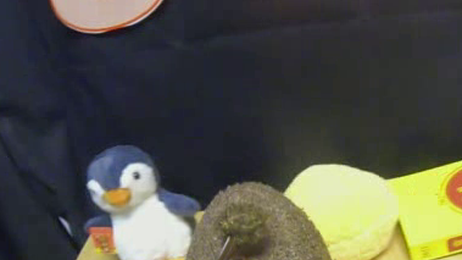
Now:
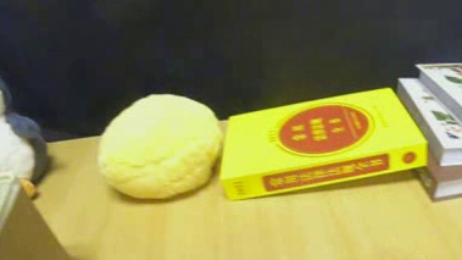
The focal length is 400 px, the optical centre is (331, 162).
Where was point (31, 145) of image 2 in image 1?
[187, 223]
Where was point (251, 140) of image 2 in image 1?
[423, 204]
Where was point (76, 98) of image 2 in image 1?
[195, 162]
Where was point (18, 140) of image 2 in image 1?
[175, 219]
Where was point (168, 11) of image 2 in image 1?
[306, 72]
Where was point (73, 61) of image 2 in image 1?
[203, 124]
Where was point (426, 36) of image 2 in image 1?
out of view
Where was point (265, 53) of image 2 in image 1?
[404, 110]
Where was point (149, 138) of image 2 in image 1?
[341, 215]
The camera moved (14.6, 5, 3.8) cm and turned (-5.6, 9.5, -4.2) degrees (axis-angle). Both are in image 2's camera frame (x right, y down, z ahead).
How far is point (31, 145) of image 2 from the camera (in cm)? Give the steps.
Same point in image 1: (187, 223)
Lens distortion: too large to triangulate
Estimated depth ≈ 48.0 cm
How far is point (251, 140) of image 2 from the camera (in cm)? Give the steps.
Same point in image 1: (423, 204)
Lens distortion: too large to triangulate
Estimated depth ≈ 54.5 cm
